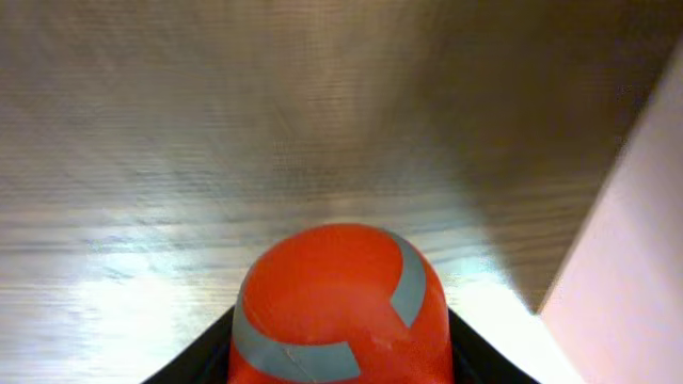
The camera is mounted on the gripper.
The spot at pixel column 83, row 106 is at a depth of 12 cm.
The spot at pixel column 106, row 121 is at a depth of 12 cm.
From the viewpoint of this photo, the spot at pixel column 505, row 273 is 14 cm away.
Of the spot at pixel column 69, row 254 and the spot at pixel column 80, row 364, nearest the camera position is the spot at pixel column 69, row 254.
From the lens, the spot at pixel column 298, row 286 is about 7 cm away.
The spot at pixel column 298, row 286 and the spot at pixel column 83, row 106 are 11 cm apart.
